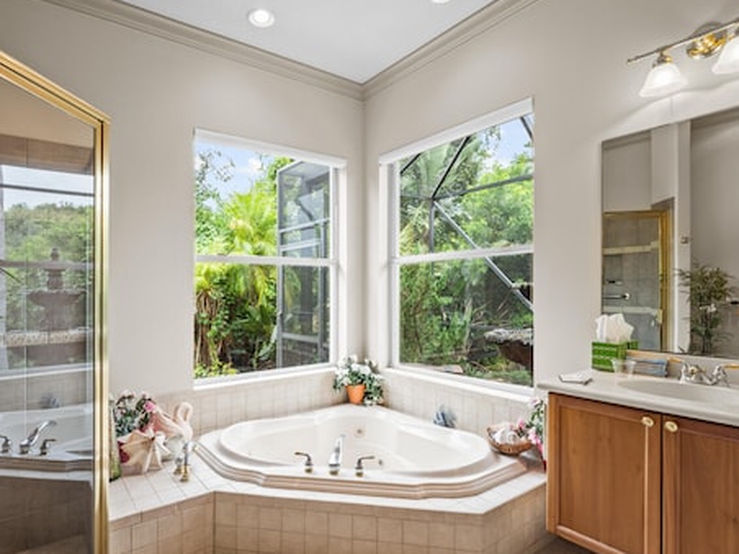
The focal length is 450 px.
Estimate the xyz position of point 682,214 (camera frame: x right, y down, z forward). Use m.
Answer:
(1.32, -0.26, 2.11)

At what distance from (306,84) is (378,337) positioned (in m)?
1.96

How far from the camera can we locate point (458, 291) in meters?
3.15

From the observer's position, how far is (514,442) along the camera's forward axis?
2.47m

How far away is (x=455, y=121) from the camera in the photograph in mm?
2992

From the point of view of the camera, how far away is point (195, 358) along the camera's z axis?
2.84m

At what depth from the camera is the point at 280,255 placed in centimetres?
328

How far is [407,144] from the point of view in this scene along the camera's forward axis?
3.28 metres

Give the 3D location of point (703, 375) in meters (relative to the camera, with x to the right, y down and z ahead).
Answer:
(1.35, 0.41, 2.01)

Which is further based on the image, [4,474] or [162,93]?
[162,93]

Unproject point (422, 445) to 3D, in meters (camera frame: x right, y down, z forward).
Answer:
(0.31, 1.06, 2.83)

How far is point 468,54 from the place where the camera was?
2913 mm

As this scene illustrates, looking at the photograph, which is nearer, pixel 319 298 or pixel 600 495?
pixel 600 495

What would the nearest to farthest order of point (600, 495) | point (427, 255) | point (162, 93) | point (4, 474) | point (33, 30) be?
point (4, 474) → point (600, 495) → point (33, 30) → point (162, 93) → point (427, 255)

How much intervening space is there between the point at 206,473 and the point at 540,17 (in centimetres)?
300

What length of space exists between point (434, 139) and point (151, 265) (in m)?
2.02

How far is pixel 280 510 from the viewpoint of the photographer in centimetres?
199

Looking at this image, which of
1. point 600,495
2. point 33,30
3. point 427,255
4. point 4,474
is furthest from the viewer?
point 427,255

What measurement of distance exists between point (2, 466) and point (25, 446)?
100 mm

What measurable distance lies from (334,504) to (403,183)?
93.5 inches

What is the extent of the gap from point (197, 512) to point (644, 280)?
2313mm

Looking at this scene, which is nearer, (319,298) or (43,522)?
(43,522)

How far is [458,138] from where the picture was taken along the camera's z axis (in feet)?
10.1
